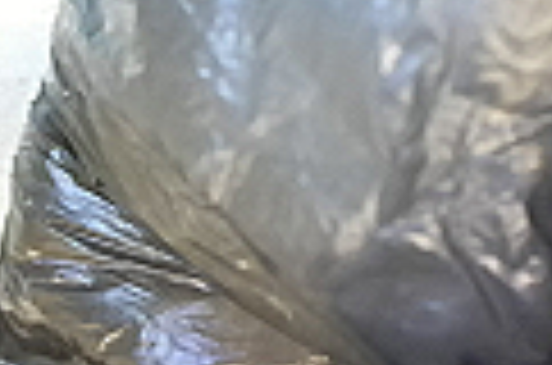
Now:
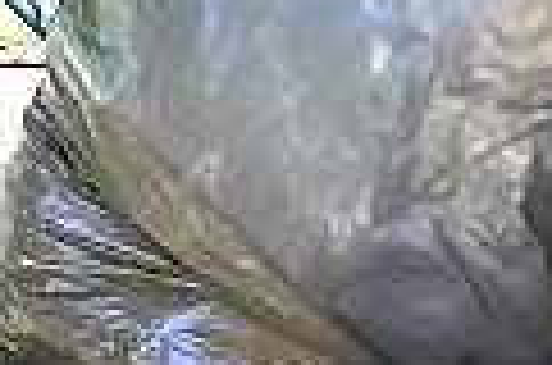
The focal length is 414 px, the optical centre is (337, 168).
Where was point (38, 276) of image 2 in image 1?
[46, 268]
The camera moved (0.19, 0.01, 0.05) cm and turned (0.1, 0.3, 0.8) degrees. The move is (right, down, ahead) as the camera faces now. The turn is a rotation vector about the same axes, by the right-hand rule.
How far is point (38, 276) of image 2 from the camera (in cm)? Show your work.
Same point in image 1: (46, 268)
Lens distortion: small
Corrected for the turn = (46, 268) rotated by (-0.1, -0.3, -0.8) degrees = (44, 273)
Disparity in x = 44 − 38 = 6 px, too small to triangulate
Depth by eye ≈ 14.7 cm
